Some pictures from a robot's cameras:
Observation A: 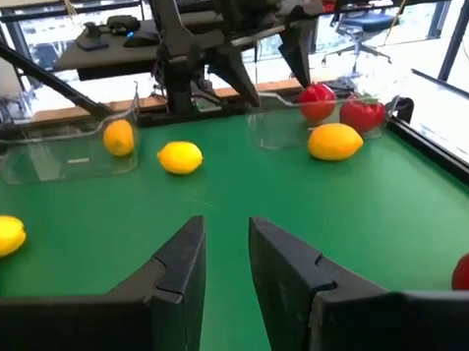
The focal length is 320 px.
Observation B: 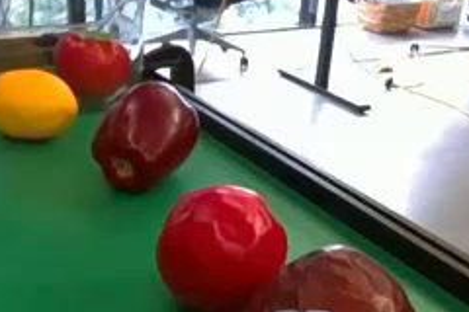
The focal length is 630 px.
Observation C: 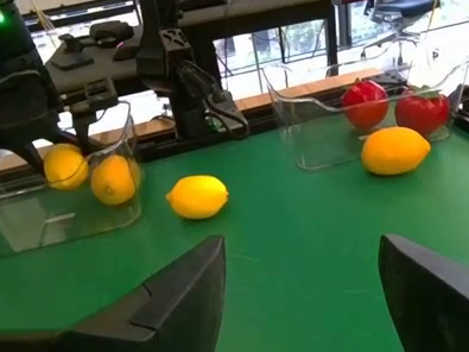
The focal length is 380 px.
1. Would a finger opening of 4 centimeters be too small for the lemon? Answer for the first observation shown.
Yes.
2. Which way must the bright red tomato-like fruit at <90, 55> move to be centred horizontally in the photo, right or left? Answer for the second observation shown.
right
